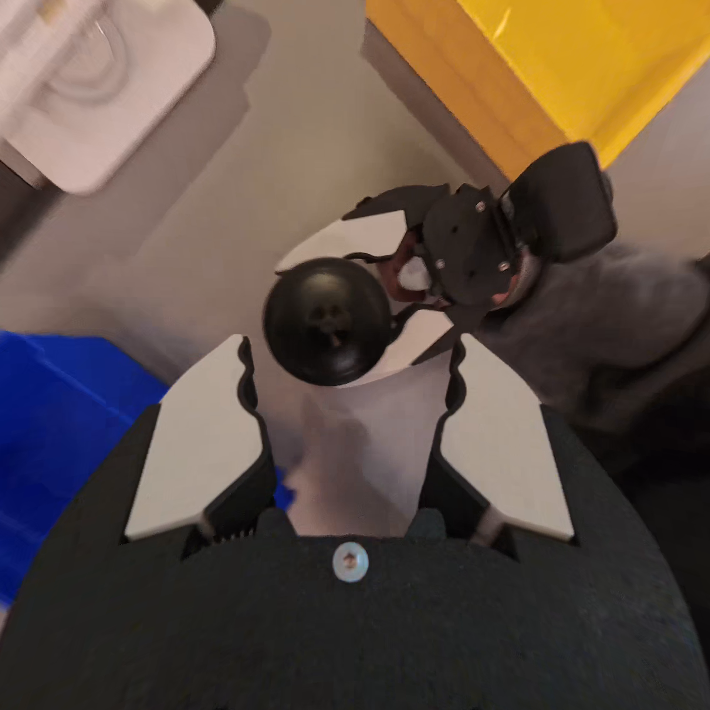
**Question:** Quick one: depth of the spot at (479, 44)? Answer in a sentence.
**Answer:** The estimated depth of the spot at (479, 44) from the camera is 23.3 cm.

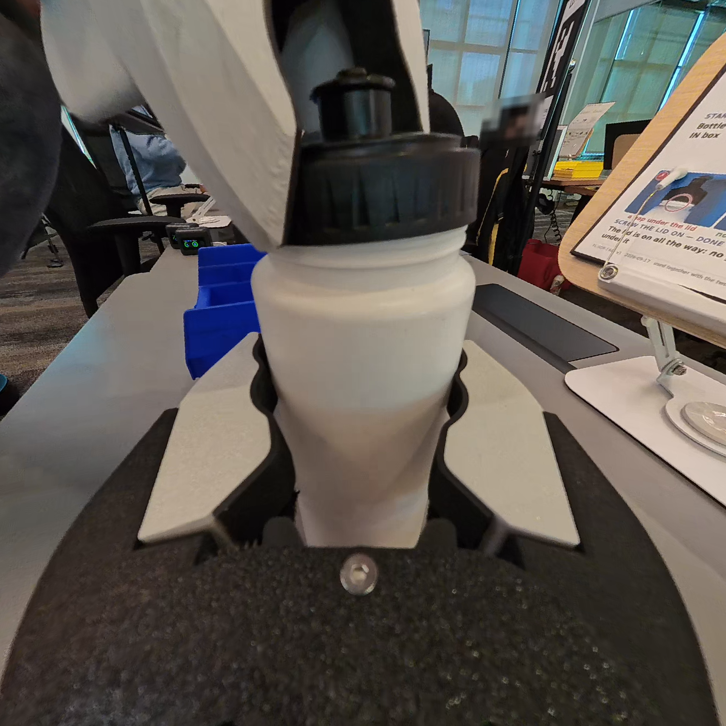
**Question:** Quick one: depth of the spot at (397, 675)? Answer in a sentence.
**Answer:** The estimated depth of the spot at (397, 675) from the camera is 4.0 cm.

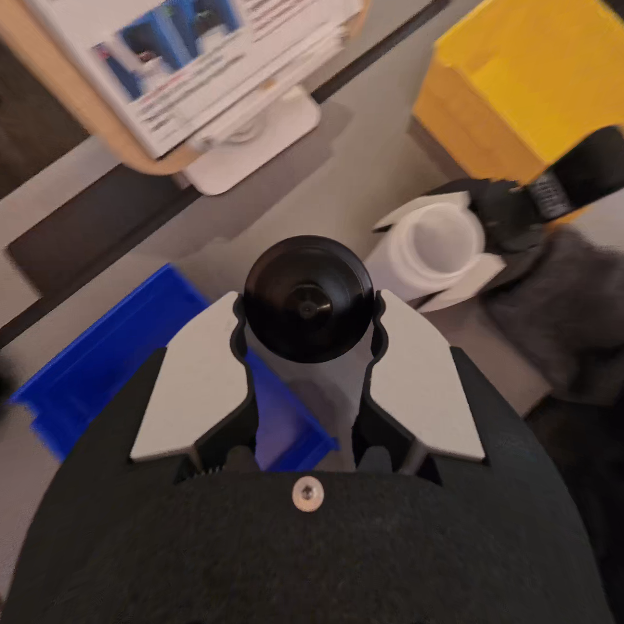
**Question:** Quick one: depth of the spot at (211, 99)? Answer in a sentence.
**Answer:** The estimated depth of the spot at (211, 99) from the camera is 26.2 cm.

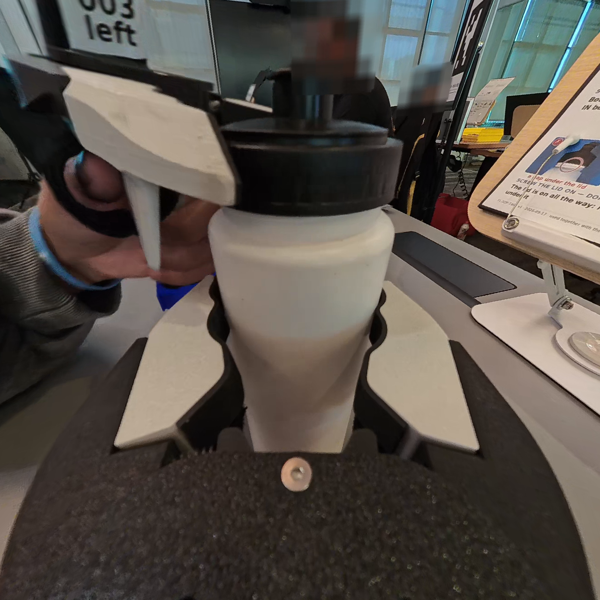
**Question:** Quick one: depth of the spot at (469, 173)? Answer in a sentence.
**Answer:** The estimated depth of the spot at (469, 173) from the camera is 386.3 cm.

